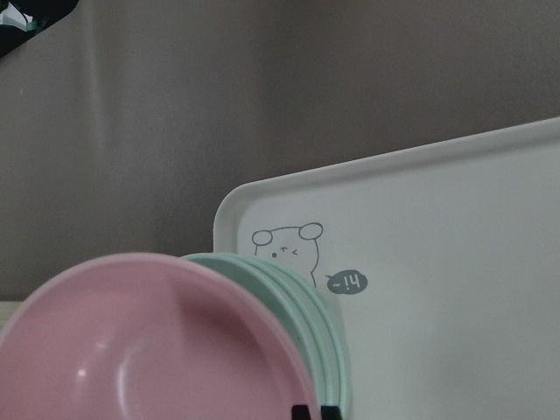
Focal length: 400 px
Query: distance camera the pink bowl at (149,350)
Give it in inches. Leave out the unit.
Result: 7.9
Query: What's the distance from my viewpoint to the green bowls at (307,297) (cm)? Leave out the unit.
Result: 21.8
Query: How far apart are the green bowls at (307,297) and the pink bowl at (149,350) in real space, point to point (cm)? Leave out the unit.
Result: 8.4
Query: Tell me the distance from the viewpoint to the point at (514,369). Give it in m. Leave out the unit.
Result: 0.217
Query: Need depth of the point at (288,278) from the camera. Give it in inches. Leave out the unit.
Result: 8.7
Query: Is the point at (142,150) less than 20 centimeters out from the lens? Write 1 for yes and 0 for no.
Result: 0
